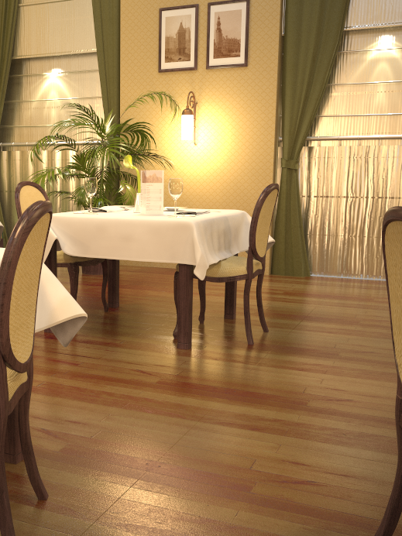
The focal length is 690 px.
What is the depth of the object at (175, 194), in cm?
406.4
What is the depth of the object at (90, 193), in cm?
446.0
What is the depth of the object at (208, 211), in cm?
458.9
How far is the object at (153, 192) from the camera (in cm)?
431.9
